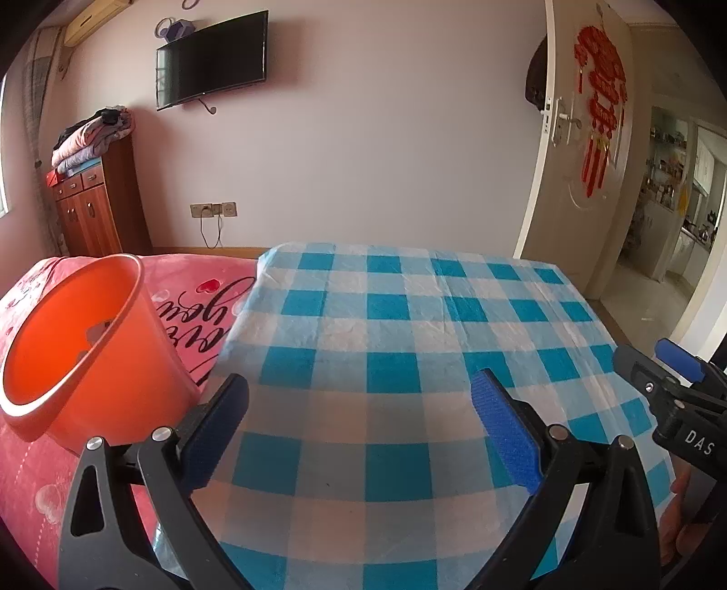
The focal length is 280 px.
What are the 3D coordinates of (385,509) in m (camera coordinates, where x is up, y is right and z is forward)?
(-0.170, 0.021, 0.174)

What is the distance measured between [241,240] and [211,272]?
110.9 cm

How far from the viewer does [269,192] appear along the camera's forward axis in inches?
56.21

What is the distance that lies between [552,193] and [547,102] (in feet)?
1.298

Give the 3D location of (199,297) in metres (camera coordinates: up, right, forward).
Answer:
(-0.002, -0.351, 0.543)

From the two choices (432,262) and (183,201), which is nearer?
(432,262)

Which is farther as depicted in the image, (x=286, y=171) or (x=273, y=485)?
(x=286, y=171)

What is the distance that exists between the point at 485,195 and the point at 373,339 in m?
1.357

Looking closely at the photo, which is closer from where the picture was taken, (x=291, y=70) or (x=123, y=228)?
(x=291, y=70)

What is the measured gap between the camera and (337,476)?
19.8 cm

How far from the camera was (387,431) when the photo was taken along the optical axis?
0.235m

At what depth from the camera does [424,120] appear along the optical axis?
1140 mm

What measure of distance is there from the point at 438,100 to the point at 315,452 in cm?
144.6

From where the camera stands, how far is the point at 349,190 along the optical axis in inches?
55.18

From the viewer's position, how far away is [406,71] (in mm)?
992

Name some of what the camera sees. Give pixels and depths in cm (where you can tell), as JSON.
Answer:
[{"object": "orange bucket", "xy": [87, 359]}, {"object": "blue checked cloth", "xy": [409, 345], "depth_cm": 32.2}, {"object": "pink bedspread", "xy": [200, 295], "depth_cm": 54.6}]

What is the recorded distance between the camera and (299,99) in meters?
1.110

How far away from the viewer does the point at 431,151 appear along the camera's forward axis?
123.6 centimetres
